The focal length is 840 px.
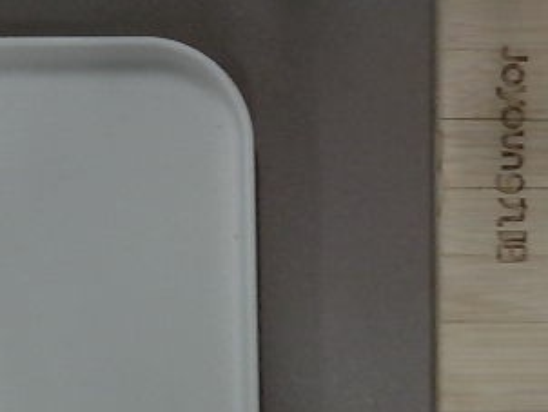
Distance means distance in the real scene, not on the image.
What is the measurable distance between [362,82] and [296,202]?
4.7cm

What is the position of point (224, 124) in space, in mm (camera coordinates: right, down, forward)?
(-17, -28, 293)

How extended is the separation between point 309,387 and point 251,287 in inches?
1.64

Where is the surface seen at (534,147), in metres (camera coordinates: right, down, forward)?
(0.086, -0.019, 0.270)

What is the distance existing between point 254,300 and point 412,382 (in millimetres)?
63

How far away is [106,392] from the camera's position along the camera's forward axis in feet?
0.999

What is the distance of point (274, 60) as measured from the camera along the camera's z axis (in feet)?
0.951

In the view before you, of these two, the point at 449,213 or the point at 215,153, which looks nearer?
the point at 449,213

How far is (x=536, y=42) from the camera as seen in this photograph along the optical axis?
0.876 ft

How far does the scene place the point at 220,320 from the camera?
299 mm

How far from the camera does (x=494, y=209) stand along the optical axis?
0.272m

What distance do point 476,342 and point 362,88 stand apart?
9.5 centimetres

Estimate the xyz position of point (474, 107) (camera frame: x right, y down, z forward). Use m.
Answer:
(0.066, -0.032, 0.270)

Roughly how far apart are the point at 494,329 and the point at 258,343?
0.271 feet

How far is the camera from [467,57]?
269 millimetres

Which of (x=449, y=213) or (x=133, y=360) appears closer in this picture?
(x=449, y=213)

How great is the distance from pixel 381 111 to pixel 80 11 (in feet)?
0.356

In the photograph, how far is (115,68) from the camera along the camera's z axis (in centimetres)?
29.4

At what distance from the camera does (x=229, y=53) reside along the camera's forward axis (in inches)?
11.45

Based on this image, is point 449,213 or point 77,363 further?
point 77,363

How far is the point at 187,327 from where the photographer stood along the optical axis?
30.0 cm
